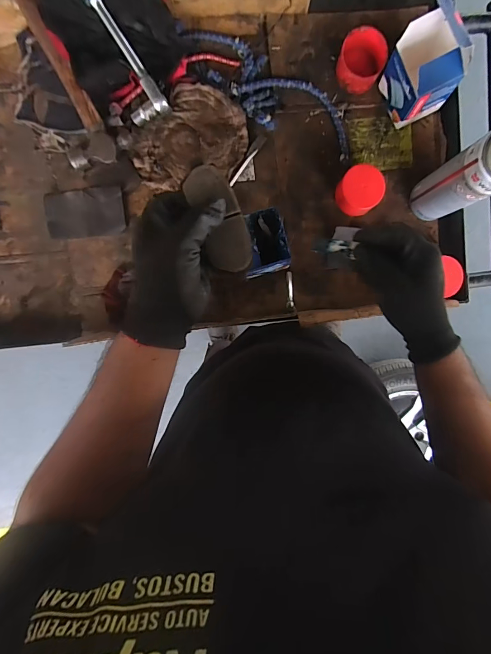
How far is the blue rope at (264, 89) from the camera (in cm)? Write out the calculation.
Endpoints: (182, 36), (348, 143)
Physical size: about 29.6 cm
Apparent size = sqrt((348 - 182)^2 + (143 - 36)^2) = 197 px
Focal length: about 360 px
Depth = focal length * physical size / apparent size = 360 * 29.6 / 197 = 54.1 cm
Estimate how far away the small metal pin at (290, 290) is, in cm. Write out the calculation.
Endpoints: (288, 271), (291, 309)
Physical size: about 6.0 cm
Apparent size = sqrt((291 - 288)^2 + (309 - 271)^2) = 38 px
Depth = focal length * physical size / apparent size = 360 * 6.0 / 38 = 56.8 cm
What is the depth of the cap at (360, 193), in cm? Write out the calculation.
Endpoints: (360, 163), (360, 216)
Physical size: about 8.0 cm
Apparent size = 216 - 163 = 53 px
Depth = focal length * physical size / apparent size = 360 * 8.0 / 53 = 54.3 cm
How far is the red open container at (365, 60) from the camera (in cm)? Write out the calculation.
Endpoints: (362, 25), (362, 94)
Physical size: about 10.0 cm
Apparent size = 94 - 25 = 69 px
Depth = focal length * physical size / apparent size = 360 * 10.0 / 69 = 52.2 cm
